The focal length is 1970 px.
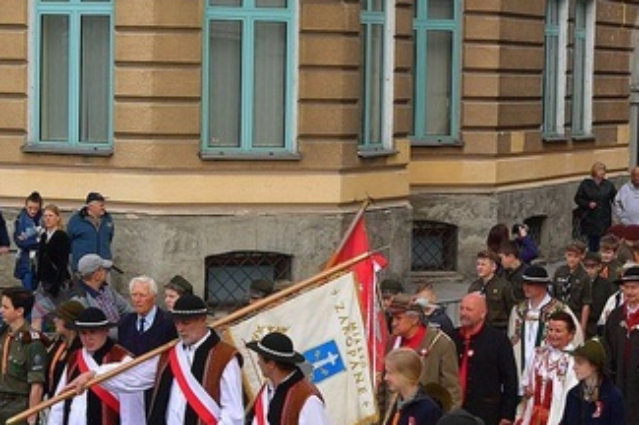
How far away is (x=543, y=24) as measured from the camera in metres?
31.4

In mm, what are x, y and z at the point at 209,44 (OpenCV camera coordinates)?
(-1323, -2028, 23953)

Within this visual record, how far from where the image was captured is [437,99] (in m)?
29.5

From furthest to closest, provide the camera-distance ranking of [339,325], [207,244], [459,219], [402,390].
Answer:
[459,219] → [207,244] → [339,325] → [402,390]

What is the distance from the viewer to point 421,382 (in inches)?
501

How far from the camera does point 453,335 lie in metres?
14.7

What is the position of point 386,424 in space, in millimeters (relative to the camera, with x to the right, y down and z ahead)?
(429, 1358, 12632)

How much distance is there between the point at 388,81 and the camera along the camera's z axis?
1038 inches

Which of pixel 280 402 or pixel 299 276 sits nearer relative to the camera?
pixel 280 402

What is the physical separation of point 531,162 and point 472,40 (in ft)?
8.68

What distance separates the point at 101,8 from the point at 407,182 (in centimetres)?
518

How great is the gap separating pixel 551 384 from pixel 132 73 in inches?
432

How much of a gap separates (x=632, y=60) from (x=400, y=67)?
10.4 metres

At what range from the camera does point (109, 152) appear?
940 inches

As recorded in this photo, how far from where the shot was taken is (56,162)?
24270 millimetres

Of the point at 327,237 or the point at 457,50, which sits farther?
the point at 457,50

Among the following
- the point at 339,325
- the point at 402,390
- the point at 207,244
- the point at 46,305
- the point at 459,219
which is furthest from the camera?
the point at 459,219

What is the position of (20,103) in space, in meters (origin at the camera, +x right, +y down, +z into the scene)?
(-3.66, -1.34, 24.50)

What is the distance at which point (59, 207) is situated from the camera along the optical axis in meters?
24.0

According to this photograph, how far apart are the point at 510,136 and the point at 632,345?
14.9m

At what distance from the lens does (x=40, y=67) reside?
80.7 ft

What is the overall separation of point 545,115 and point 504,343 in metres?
18.4

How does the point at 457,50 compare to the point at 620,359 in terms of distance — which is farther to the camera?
the point at 457,50
